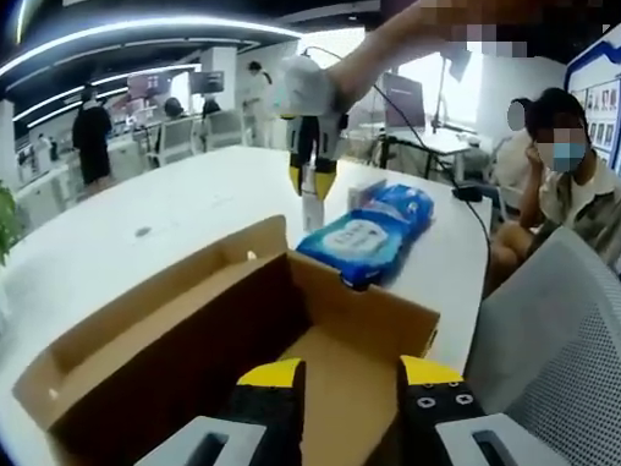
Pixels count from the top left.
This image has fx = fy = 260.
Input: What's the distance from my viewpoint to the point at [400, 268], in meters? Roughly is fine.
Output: 0.36 meters
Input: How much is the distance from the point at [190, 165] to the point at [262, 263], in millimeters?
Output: 894 millimeters
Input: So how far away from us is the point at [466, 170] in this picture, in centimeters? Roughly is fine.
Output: 198 centimeters
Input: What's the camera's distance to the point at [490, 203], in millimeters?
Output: 605 millimeters
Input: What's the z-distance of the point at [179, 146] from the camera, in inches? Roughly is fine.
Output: 91 inches
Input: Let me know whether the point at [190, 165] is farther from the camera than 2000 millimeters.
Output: No
